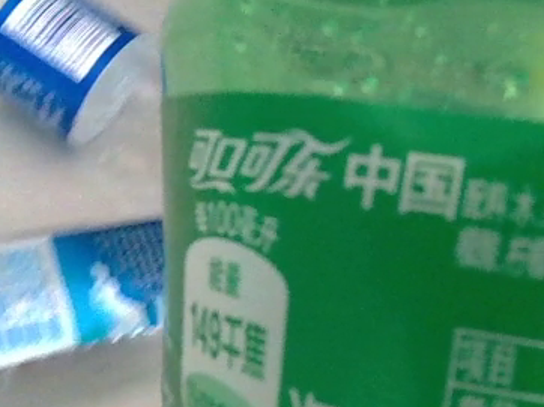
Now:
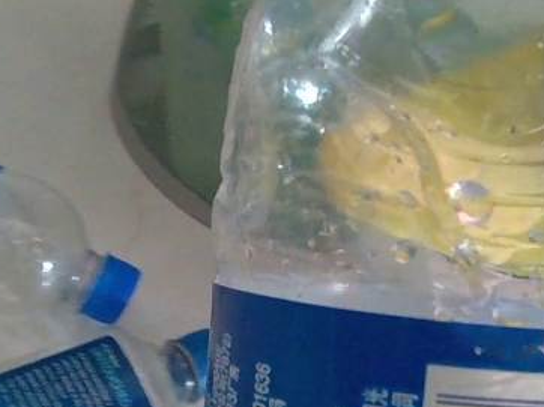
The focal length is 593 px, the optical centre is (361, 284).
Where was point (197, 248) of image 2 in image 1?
hidden
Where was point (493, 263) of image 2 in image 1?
out of view
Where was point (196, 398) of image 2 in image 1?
hidden
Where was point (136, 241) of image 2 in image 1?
hidden
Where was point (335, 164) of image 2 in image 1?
out of view
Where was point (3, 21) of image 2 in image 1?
out of view
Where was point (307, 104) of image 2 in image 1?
out of view
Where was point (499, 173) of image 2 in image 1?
out of view
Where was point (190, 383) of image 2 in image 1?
hidden
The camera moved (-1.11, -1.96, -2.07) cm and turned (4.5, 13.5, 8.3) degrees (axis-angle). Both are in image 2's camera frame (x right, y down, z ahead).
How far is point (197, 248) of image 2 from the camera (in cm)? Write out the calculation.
Same point in image 1: hidden, so can't triangulate
Depth by eye ≈ 35.5 cm
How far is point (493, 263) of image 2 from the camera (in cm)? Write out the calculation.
Same point in image 1: out of view, so can't triangulate
Depth by eye ≈ 6.1 cm
